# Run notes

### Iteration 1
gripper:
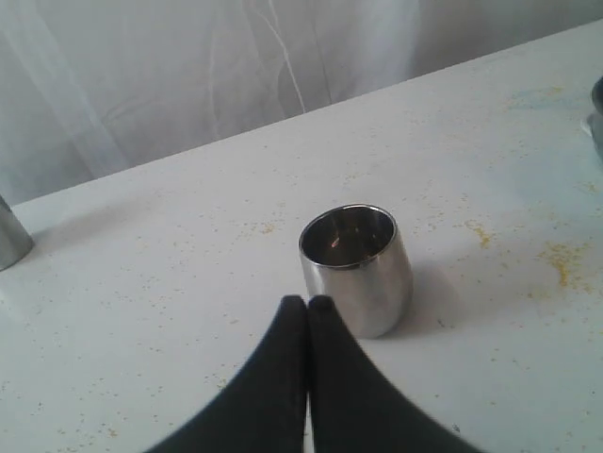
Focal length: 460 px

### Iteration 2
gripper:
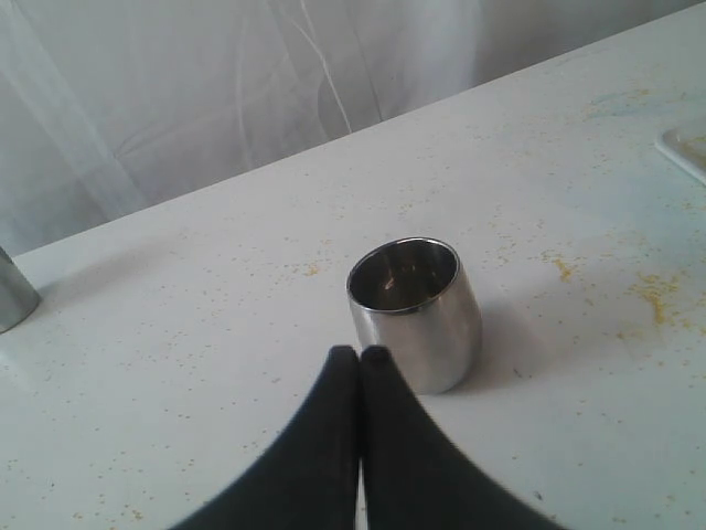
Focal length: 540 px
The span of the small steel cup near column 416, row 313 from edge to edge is 0.07 meters.
